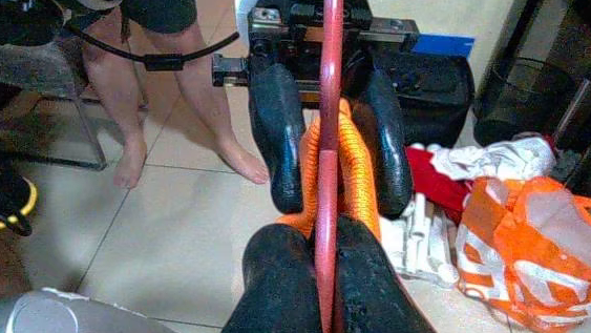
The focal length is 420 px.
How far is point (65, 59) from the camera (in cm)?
109.6
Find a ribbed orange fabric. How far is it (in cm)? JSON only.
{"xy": [359, 203], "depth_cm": 11.5}
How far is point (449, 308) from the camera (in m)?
1.034
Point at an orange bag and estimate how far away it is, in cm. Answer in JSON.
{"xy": [536, 245], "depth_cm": 83.6}
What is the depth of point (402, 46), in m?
0.176
